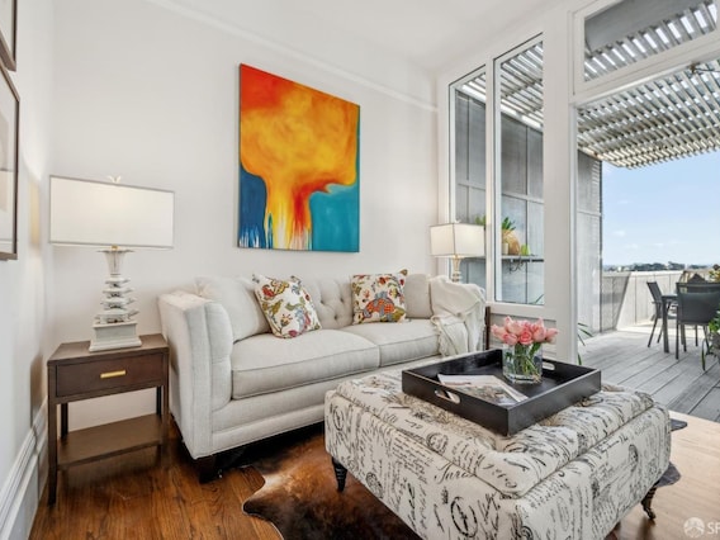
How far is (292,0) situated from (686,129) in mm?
3090

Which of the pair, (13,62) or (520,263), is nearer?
(13,62)

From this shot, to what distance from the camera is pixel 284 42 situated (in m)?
2.89

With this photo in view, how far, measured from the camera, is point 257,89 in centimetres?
271

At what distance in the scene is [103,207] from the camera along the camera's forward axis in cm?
163

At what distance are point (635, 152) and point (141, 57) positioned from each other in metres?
3.70

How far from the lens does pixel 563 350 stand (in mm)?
2866

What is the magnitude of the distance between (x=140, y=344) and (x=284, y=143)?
176 cm

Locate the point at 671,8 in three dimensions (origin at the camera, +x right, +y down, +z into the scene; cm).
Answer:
(204, -172, 240)

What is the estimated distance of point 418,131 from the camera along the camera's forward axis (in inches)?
150

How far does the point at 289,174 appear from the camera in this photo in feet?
9.34

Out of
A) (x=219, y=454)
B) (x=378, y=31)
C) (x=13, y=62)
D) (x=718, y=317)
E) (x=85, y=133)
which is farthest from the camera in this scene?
(x=378, y=31)

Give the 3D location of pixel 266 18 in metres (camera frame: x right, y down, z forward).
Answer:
(-0.71, -1.91, 2.81)

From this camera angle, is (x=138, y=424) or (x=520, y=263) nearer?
(x=138, y=424)

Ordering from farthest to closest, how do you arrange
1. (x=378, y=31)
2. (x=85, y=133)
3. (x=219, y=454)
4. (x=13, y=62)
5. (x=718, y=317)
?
(x=378, y=31)
(x=718, y=317)
(x=85, y=133)
(x=219, y=454)
(x=13, y=62)

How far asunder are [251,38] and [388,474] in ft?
9.73

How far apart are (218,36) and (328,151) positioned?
1.09 m

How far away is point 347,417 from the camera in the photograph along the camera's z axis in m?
1.33

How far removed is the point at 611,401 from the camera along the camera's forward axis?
1218mm

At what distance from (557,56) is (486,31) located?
73cm

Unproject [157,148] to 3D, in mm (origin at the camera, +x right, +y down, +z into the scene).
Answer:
(-1278, -765, 2350)

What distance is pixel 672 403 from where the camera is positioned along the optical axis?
7.94ft

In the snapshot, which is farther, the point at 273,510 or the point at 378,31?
the point at 378,31
